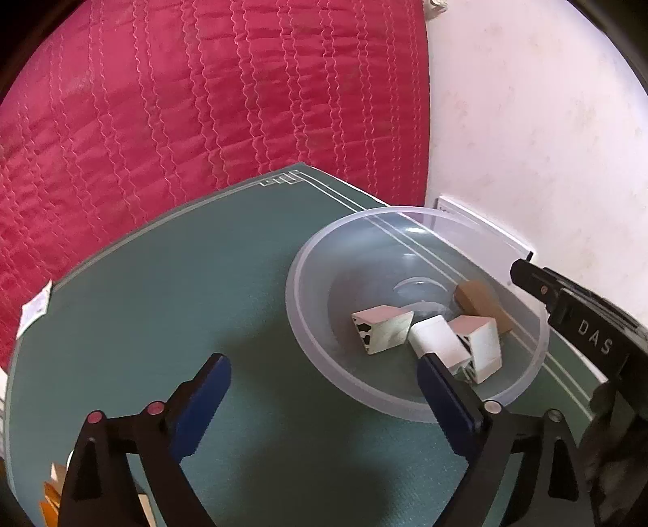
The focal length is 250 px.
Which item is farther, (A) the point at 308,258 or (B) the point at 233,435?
(A) the point at 308,258

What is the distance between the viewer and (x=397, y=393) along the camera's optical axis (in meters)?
0.15

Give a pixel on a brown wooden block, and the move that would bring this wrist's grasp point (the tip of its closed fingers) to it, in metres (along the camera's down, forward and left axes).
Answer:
(480,302), offset (-0.020, 0.050, -0.130)

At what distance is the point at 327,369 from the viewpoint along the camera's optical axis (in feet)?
0.45

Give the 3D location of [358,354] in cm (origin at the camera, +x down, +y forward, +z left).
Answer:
(5.1, 17.9, -2.4)

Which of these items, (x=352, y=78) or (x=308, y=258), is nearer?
(x=308, y=258)

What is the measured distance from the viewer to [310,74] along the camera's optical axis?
0.41m

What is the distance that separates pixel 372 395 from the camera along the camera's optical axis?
123mm

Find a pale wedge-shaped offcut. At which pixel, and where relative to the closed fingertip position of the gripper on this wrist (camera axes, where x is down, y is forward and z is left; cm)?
(383, 328), offset (-0.6, 3.0, -3.8)

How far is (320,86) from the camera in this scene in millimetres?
439

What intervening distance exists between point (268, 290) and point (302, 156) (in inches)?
16.59

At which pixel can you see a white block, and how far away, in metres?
(435, 339), 0.157 metres

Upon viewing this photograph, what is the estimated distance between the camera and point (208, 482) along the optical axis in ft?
0.37

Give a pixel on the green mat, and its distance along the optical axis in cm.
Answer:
(170, 308), 22.7 cm

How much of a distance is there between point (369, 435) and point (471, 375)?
3.28 inches

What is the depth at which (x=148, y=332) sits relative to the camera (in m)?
0.20

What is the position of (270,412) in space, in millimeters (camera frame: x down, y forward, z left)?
(87, 152, 38)

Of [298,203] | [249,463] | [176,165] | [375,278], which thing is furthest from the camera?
[176,165]

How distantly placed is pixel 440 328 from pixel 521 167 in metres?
0.67

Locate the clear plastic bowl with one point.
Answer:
(417, 312)

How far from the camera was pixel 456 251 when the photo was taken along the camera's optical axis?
0.25m

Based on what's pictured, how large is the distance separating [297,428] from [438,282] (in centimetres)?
17.8
